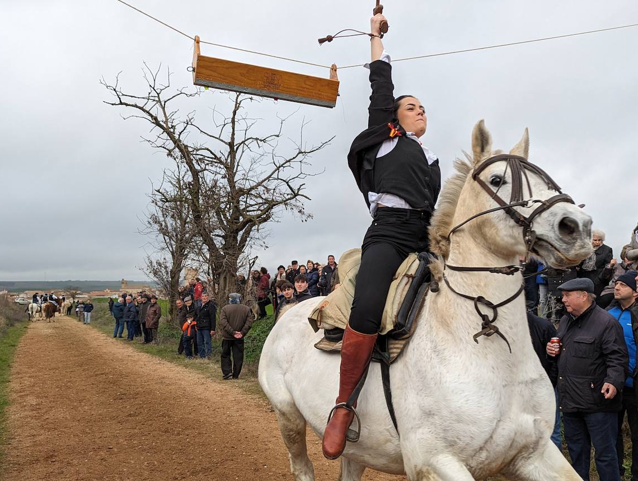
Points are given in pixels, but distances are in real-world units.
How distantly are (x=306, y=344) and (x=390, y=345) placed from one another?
1.24 m

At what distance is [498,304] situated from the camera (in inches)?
119

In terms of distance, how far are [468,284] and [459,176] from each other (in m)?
0.76

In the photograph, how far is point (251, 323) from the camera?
48.7 ft

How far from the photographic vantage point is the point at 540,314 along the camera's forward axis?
9742mm

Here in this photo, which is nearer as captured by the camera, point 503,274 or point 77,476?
point 503,274

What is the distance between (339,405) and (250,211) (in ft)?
59.2

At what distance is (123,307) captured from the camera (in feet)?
101

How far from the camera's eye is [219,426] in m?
8.96

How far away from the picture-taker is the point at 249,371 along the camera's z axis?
46.6ft

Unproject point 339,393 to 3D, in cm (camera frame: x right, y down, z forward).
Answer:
(14, 102, 346)

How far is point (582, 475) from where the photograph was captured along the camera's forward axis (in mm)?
5666

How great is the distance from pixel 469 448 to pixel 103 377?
13.8 metres

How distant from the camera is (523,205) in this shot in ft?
9.30

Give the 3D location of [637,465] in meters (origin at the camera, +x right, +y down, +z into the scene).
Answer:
(3.59, 2.52, 5.67)

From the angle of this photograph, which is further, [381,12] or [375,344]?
[381,12]

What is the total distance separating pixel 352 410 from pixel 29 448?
6.86 m

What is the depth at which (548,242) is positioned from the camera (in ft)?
8.85

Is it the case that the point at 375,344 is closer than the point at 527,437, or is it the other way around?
the point at 527,437

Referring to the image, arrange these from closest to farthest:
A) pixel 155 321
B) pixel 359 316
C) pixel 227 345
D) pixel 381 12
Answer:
pixel 359 316
pixel 381 12
pixel 227 345
pixel 155 321

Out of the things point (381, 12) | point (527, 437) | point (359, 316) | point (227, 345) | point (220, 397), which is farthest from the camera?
point (227, 345)

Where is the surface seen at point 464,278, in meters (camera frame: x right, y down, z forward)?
(0.89, 0.23, 3.17)

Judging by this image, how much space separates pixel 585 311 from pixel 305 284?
6585mm
